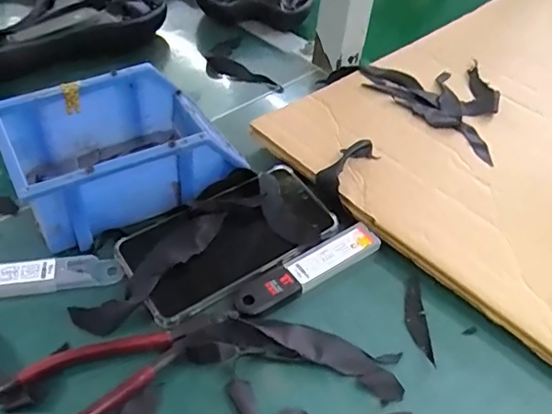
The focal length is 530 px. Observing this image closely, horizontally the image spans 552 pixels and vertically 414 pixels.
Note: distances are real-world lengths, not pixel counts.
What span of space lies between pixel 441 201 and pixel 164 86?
264mm

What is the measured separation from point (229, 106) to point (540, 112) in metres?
0.325

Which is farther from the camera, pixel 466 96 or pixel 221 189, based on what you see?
pixel 466 96

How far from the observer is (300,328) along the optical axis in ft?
1.224

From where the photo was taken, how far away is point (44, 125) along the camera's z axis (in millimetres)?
431

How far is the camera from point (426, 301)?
401 millimetres

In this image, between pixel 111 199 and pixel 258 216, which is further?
pixel 258 216

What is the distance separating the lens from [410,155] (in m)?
0.497

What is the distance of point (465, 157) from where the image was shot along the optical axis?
505mm

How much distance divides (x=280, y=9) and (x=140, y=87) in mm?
278

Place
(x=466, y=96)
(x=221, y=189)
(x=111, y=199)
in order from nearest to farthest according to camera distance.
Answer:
(x=111, y=199) < (x=221, y=189) < (x=466, y=96)

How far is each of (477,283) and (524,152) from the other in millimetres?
177

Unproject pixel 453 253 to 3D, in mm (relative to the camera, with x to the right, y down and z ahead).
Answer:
(136, 36, 418)

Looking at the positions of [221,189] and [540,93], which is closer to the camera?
[221,189]

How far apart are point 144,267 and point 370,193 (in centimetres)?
19.8

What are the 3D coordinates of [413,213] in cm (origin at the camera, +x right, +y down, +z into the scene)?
(11.2, 0.6, 44.0)

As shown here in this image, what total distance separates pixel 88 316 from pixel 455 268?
0.273 metres

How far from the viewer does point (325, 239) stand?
423mm

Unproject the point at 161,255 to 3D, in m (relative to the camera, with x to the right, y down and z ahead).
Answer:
(-0.084, 0.035, 0.381)

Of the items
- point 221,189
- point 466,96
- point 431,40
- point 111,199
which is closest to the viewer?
point 111,199

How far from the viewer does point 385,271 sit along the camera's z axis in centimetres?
42.0

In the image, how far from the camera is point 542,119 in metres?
0.557

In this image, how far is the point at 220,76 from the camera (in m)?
0.596
